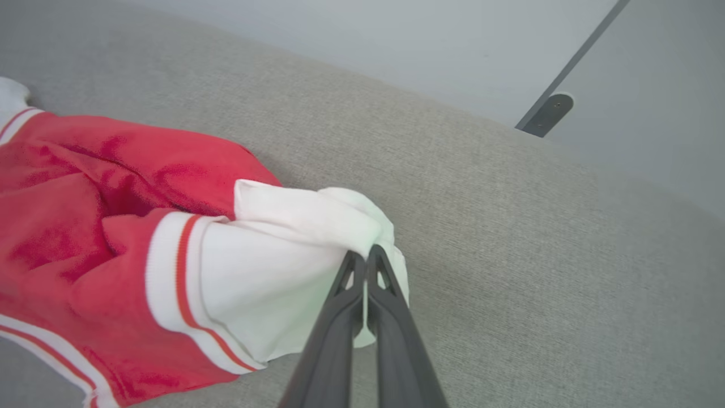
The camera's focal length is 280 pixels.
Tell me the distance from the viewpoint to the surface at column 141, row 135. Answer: 6.7 inches
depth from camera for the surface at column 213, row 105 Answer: 9.9 inches
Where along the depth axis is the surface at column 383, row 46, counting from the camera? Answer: 16.6 inches
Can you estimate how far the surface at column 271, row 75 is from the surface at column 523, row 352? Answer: 12.4 inches
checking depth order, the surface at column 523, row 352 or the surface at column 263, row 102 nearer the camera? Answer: the surface at column 523, row 352
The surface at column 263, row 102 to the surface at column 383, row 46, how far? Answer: 9.9 inches
